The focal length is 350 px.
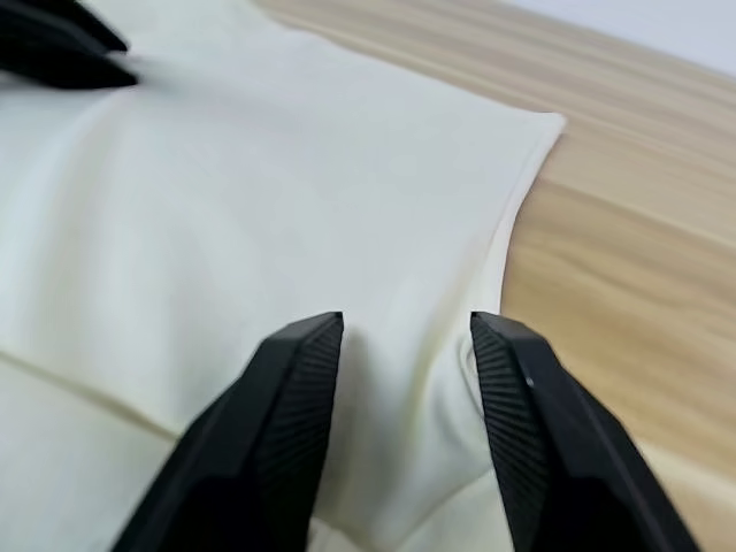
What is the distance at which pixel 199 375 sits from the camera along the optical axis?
9.8 centimetres

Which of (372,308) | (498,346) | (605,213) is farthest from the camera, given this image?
(605,213)

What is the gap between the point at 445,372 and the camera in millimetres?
102

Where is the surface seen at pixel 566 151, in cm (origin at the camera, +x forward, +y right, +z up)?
(18.8, 10.3, 7.8)

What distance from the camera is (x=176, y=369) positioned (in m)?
0.098

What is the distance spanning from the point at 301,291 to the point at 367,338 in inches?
1.12

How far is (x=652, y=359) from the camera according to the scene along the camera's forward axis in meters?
0.120

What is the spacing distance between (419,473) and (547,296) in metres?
0.083

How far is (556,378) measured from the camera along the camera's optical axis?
6.4 cm

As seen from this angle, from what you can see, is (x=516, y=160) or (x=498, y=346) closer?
(x=498, y=346)

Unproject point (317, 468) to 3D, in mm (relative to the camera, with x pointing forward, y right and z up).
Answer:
(77, -13, -38)

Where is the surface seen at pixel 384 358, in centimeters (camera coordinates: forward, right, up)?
(10.5, 0.3, -1.9)

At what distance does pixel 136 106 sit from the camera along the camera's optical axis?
173 mm

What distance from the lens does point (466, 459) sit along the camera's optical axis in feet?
0.293

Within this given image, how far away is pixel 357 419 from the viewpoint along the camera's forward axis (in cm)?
9.7

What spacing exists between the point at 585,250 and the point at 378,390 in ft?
0.360

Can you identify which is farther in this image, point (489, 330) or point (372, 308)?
point (372, 308)

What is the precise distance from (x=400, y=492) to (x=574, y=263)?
0.367 ft

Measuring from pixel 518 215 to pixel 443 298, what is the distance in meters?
0.065

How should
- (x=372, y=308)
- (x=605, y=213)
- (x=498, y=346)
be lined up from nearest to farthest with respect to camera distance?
1. (x=498, y=346)
2. (x=372, y=308)
3. (x=605, y=213)

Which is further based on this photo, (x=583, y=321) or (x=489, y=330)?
(x=583, y=321)

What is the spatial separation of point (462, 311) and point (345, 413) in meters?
0.052

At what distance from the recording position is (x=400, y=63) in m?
0.226
